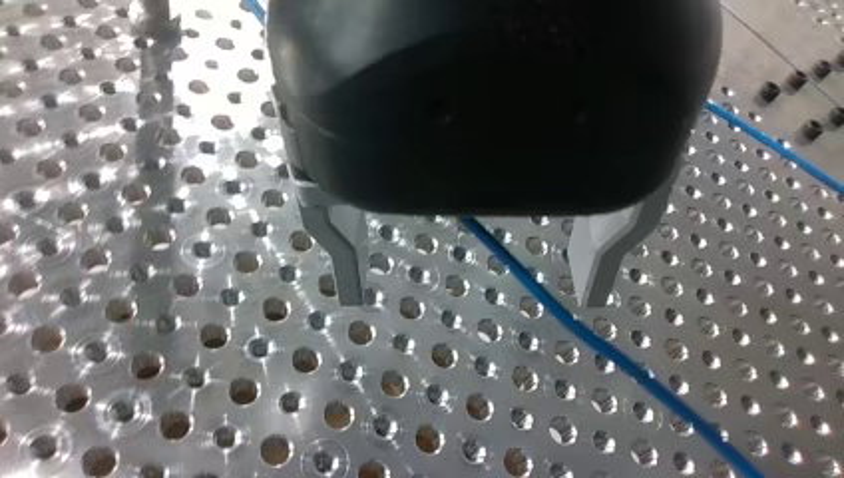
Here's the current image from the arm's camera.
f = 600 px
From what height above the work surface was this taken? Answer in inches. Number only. 7.0
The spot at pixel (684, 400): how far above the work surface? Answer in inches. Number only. 0.0
